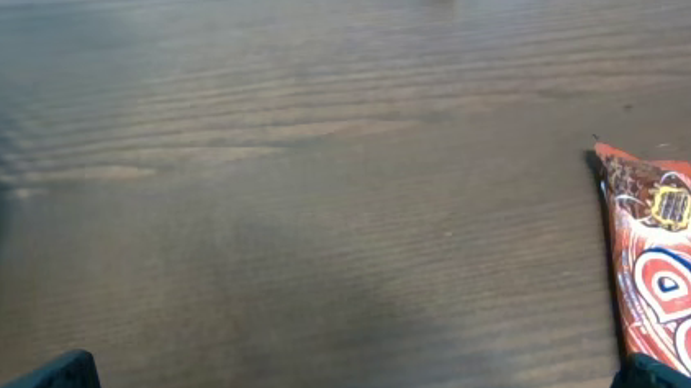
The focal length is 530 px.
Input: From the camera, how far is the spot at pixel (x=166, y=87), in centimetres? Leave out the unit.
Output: 35.2
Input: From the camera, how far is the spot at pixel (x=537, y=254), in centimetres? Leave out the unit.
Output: 25.8
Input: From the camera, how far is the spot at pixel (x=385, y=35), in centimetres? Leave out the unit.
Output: 39.0
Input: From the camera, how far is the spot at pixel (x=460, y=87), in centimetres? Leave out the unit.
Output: 34.6
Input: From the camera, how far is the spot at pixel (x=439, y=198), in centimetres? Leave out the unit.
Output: 28.3
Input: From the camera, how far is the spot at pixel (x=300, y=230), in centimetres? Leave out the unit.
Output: 27.1
